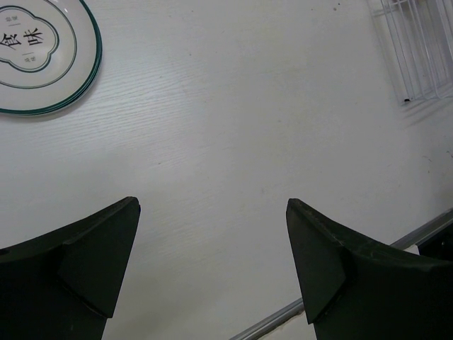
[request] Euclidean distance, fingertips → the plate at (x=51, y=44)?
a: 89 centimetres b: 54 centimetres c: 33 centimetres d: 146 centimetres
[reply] c
